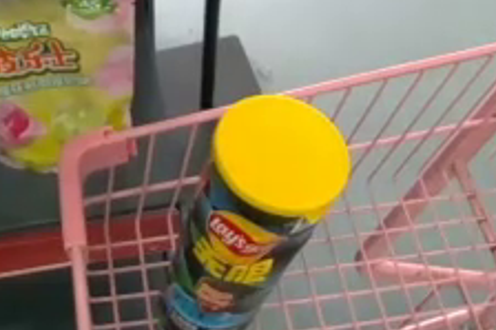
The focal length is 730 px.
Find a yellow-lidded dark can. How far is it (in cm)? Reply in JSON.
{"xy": [282, 165], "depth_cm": 34.2}
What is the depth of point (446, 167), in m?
0.656
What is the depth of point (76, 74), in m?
0.604
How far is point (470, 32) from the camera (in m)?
1.524
